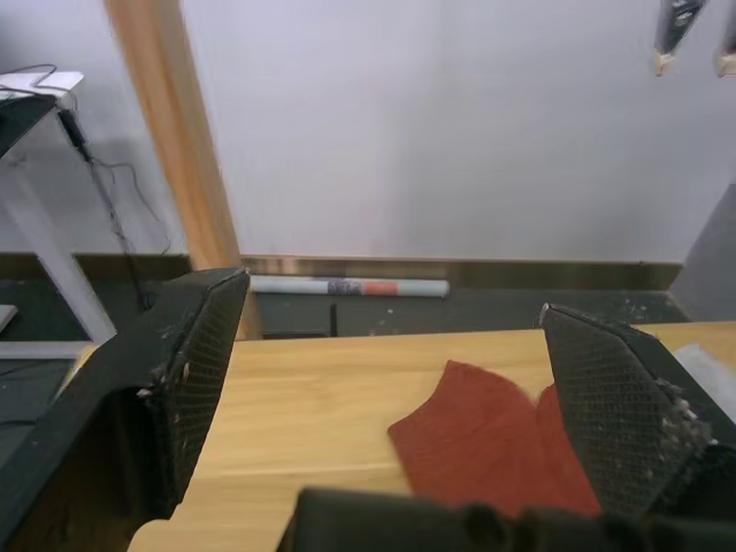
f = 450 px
Estimate the distance between the camera and the red socks located at 495,437. Answer in centimeters. Roughly is fine. Use a full sentence.
From the lens, the red socks located at 495,437 are about 28 centimeters away.
depth from camera for the point at 53,240
Answer in centimeters. Roughly is fine. Use a full sentence.
The range from the camera to the point at 53,240 is 85 centimeters.
The point at 222,292 or the point at 336,399: which one is farther away from the camera? Use a full sentence.
Seen from the camera, of the point at 222,292 and the point at 336,399 the further one is the point at 336,399.
Can you tell how far the point at 635,338 is from the camera? Answer in centimeters. Roughly is fine. Use a full sentence.
The estimated depth of the point at 635,338 from the camera is 8 centimeters.
Please tell me the depth of the point at 535,411 as seen from the camera. Answer in centimeters. Roughly is fine. Use a full sentence.
The point at 535,411 sits 29 centimeters from the camera.
How far is the point at 582,459 from where the picture was taken? Answer in centimeters. Roughly is fine. Use a full sentence.
The z-distance from the camera to the point at 582,459 is 8 centimeters.
what depth is the point at 447,488 at
Answer in centimeters. Roughly is fine. Use a full sentence.
In camera coordinates, the point at 447,488 has a depth of 26 centimeters.
